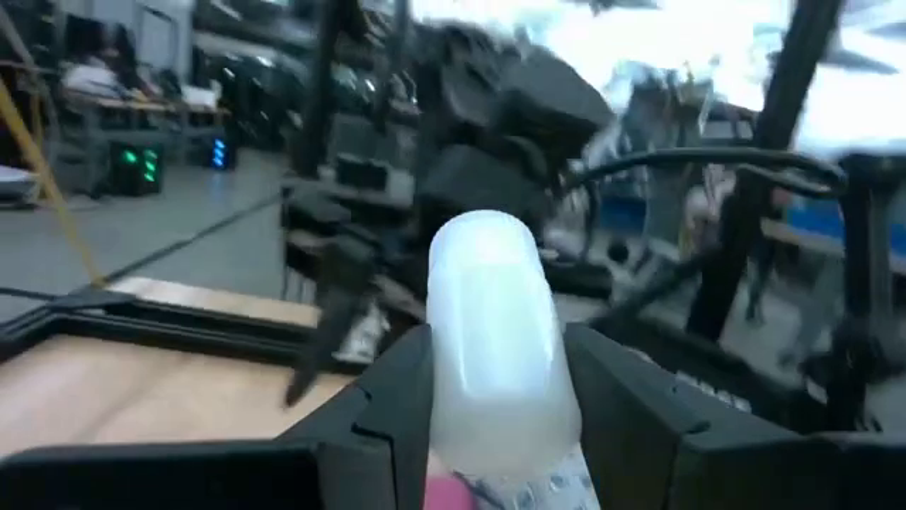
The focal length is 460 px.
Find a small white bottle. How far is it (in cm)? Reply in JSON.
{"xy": [504, 417], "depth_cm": 8.6}
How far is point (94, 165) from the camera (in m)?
3.88
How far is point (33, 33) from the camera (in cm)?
343.0
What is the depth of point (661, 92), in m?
3.59
